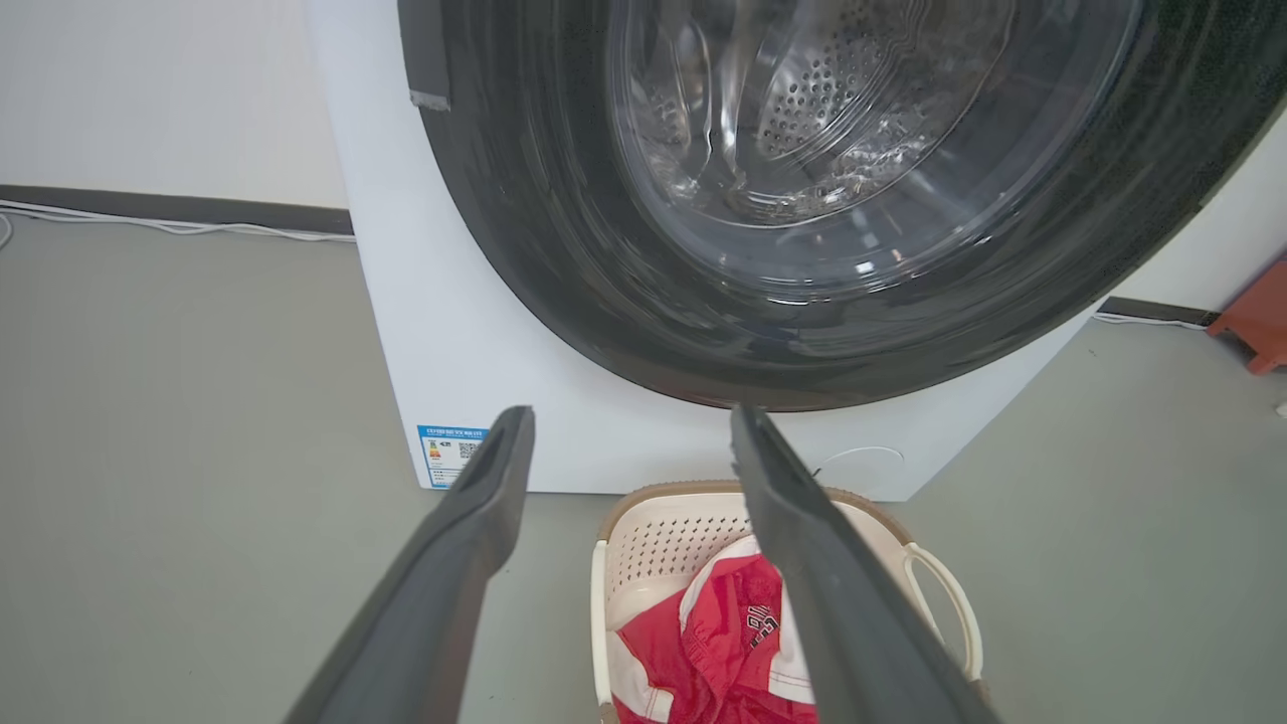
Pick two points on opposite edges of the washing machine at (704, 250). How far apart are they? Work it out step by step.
True size ≈ 58.6 cm
Edge pixels: (358, 250), (1156, 250)
Apparent size = 1156 − 358 = 798 px
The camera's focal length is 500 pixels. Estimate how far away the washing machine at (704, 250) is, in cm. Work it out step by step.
Distance = focal length × true size ÷ apparent size = 500 × 58.6 ÷ 798 = 36.7 cm
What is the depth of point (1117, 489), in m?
0.701
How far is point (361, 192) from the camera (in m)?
0.332
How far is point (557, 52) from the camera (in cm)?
26.9
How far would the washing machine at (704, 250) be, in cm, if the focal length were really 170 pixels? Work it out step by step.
Distance = focal length × true size ÷ apparent size = 170 × 58.6 ÷ 798 = 12.5 cm
